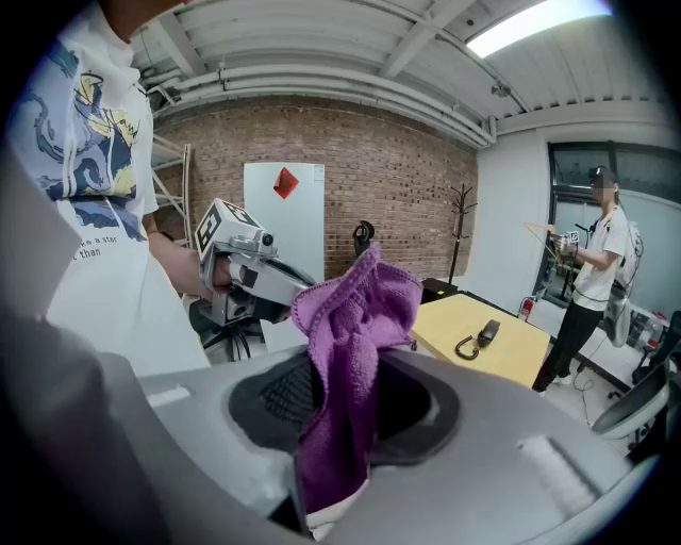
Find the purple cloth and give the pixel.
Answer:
(350, 367)

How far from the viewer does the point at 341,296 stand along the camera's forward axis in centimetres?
9.5

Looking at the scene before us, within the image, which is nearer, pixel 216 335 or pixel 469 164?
pixel 216 335

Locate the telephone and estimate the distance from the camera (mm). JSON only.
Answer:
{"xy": [486, 333], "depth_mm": 436}

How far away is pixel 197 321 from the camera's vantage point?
3.201 feet

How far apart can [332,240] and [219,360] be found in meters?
1.59

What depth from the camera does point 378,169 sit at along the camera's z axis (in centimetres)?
159.3

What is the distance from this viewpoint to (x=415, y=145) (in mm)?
1597

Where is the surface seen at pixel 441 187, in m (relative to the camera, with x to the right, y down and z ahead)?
(1.326, -1.090, 1.849)

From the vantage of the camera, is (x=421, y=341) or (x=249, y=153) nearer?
(x=421, y=341)

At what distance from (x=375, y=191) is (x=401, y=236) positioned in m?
0.65

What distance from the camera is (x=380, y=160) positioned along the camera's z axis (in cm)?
156.6

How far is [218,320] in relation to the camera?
17.2 cm

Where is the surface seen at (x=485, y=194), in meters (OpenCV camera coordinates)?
(2.247, -1.169, 1.907)

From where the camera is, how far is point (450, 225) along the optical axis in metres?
2.06

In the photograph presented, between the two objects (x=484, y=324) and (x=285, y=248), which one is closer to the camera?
(x=484, y=324)

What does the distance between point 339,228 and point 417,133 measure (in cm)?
158.5

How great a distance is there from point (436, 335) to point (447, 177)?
7.419 feet

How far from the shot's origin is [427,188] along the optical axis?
1.81 meters
